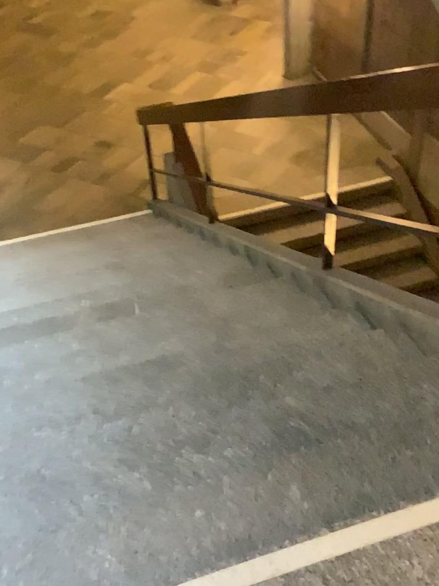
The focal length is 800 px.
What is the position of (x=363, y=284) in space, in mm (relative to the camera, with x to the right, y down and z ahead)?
(539, -30, 2961)

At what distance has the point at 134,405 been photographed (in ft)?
8.24

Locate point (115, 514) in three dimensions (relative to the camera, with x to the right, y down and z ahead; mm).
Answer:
(-245, 521, 1862)

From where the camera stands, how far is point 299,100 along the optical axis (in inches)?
108

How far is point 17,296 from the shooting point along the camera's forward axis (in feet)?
14.5

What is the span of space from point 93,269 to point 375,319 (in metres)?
2.33

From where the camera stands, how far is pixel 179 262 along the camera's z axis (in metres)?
4.44

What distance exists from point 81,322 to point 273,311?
37.1 inches

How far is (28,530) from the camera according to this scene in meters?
1.88

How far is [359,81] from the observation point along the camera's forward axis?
2.53 meters

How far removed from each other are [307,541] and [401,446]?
1.59 feet

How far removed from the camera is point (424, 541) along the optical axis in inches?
59.7

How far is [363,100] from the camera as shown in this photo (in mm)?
2477

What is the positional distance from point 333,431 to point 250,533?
1.53 ft

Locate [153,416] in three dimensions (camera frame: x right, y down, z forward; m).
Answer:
(-0.20, 0.37, 2.39)

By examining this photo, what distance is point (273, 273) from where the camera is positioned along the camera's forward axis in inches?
148
